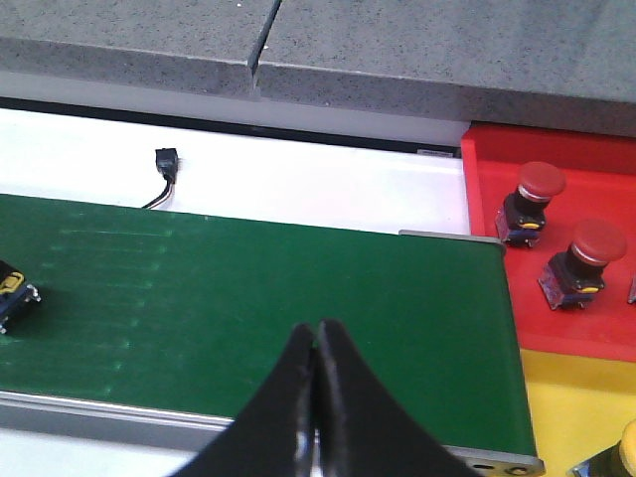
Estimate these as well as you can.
The spot at pixel <161, 128> lies at roughly 54.4 cm from the camera.
From the viewpoint of this photo, the spot at pixel <484, 231> is 42.1 cm away.
The spot at pixel <248, 230> is at a depth of 36.3 cm.
Of the spot at pixel <242, 227> and the spot at pixel <135, 365>, the one in front from the camera's view is the spot at pixel <135, 365>.
